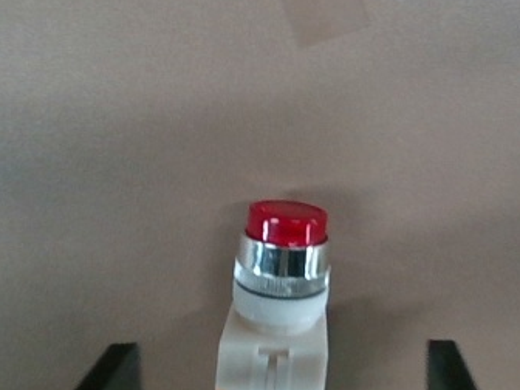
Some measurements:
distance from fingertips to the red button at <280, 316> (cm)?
roughly 1.3 centimetres
